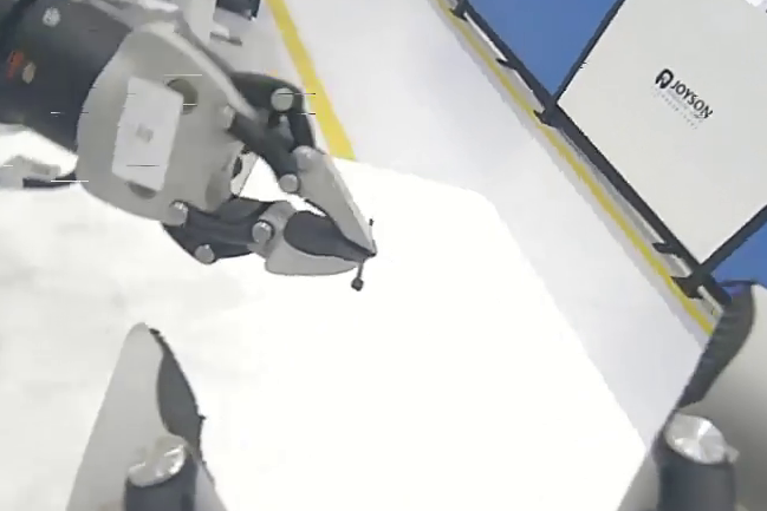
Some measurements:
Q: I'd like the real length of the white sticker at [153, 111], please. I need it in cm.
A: 3.9 cm
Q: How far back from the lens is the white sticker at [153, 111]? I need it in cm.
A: 19.7 cm
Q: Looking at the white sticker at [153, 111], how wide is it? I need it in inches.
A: 0.8 in
